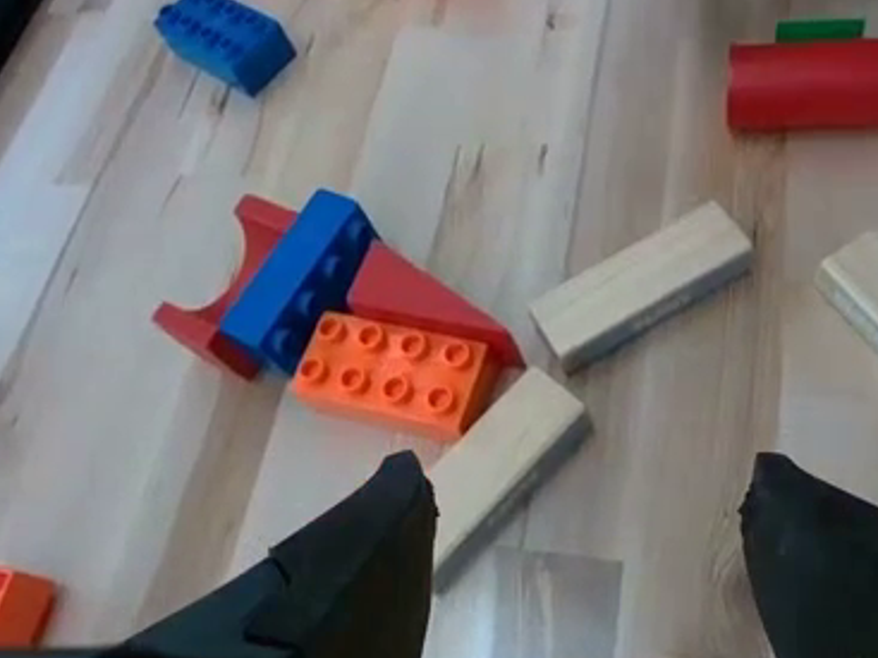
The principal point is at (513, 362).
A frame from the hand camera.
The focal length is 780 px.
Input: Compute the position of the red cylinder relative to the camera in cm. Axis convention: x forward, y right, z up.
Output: (27.2, 11.1, 9.9)
